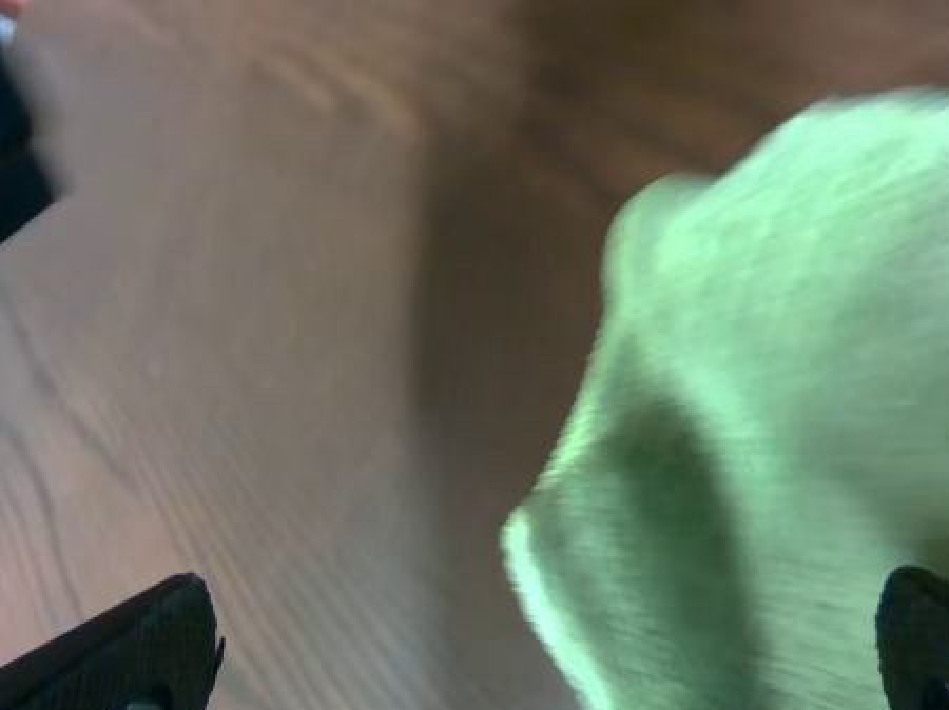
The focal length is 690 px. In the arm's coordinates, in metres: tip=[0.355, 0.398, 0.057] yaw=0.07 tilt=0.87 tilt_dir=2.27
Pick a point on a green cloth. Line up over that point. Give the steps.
Green cloth: at (899, 386)
Going straight down, the gripper lands at: (695, 601)
Gap right in the picture ≈ 0.042 m
Gap up in the picture ≈ 0.041 m
Picture right, in the arm's axes = (cos(yaw), sin(yaw)) = (cos(0.07), sin(0.07)) = (0.998, 0.070)
Picture up, in the arm's axes = (-sin(yaw), cos(yaw)) = (-0.070, 0.998)
Move = gap right × picture right + gap up × picture up = 0.042 × (0.998, 0.070) + 0.041 × (-0.070, 0.998) = (0.039, 0.044) m
Target = tip + move = (0.355, 0.398) + (0.039, 0.044) = (0.394, 0.442) m
Distance to move = √(0.039² + 0.044²) = 0.059 m
Lined up to begin with (within 0.02 m)? 0.059 ≥ 0.02, so no
